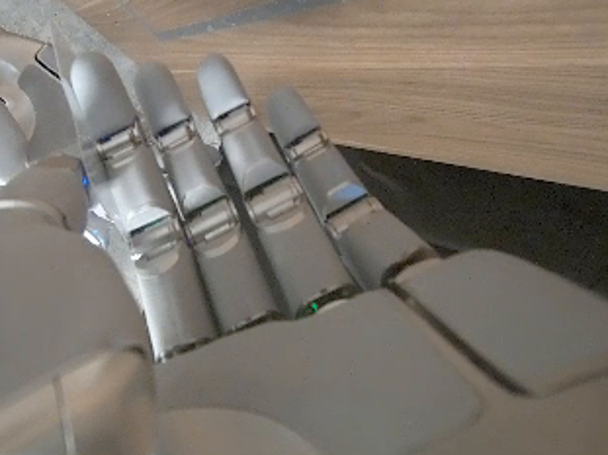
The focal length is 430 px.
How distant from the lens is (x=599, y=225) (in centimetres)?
45.0

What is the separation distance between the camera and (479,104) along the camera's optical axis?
405 millimetres

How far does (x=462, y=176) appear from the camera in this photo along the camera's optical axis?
545mm

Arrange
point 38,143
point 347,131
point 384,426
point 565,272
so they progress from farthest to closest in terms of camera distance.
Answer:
point 347,131 > point 565,272 > point 38,143 > point 384,426

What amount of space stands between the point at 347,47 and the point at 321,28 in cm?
2.9

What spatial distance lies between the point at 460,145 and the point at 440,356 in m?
0.445

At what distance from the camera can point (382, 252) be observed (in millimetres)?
108

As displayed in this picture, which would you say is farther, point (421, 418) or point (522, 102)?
point (522, 102)

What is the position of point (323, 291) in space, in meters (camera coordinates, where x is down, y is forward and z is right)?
(0.013, 0.102, 0.003)

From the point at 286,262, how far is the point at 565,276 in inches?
16.08

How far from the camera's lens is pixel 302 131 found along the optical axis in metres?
0.130

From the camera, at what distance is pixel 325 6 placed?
1.253 feet

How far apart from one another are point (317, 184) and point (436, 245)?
42.7 centimetres

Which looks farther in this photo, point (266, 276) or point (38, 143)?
point (38, 143)

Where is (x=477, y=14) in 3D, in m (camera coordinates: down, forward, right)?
(-0.127, 0.316, 0.107)

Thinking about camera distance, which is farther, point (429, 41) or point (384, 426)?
point (429, 41)

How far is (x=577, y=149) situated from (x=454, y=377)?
1.259 feet

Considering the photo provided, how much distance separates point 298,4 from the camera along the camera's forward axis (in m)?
0.398

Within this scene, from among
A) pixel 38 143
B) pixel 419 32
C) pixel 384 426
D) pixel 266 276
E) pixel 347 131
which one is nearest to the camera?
pixel 384 426

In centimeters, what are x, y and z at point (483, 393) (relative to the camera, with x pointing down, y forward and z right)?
(1.9, 6.3, 2.2)

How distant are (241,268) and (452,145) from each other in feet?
1.395

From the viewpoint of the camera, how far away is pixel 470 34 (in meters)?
0.336

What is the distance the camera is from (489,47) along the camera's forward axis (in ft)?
1.116
